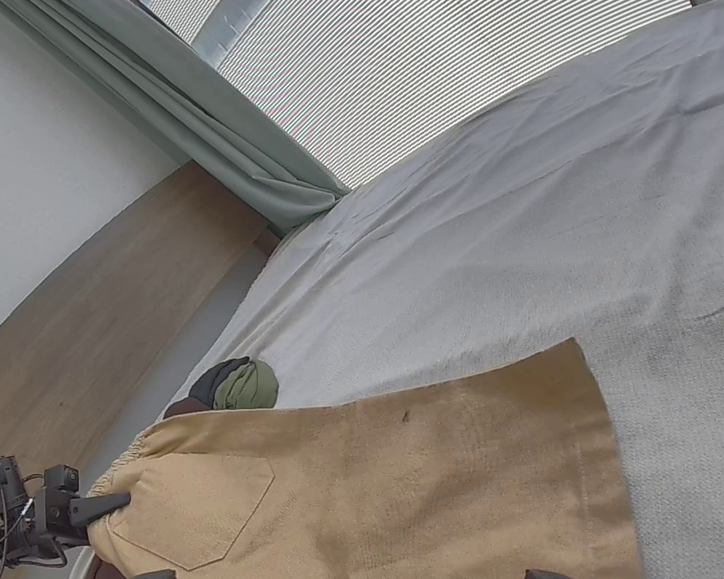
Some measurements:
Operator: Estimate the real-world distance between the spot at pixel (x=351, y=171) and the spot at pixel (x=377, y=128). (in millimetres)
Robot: 185
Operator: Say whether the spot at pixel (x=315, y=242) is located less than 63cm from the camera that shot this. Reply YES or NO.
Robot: NO
